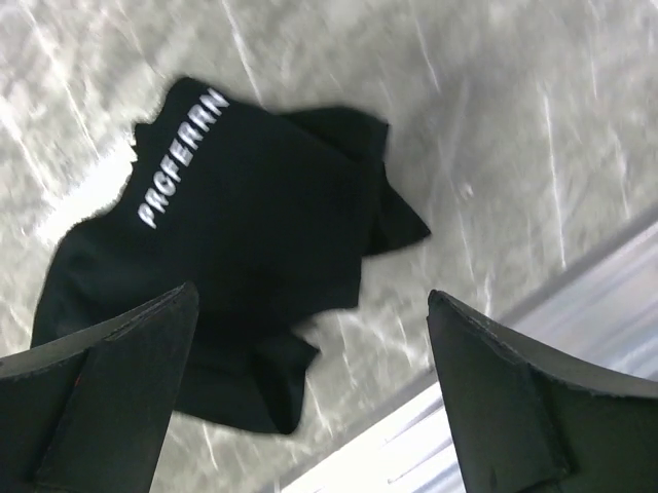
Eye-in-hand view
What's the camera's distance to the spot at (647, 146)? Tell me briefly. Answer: From the viewpoint of this photo, the spot at (647, 146) is 20.1 cm away.
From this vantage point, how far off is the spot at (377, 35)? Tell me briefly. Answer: The spot at (377, 35) has a depth from the camera of 17.3 cm.
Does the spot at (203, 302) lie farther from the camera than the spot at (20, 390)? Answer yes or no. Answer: yes
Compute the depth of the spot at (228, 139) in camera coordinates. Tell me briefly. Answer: Looking through the camera, the spot at (228, 139) is about 16.9 cm away.
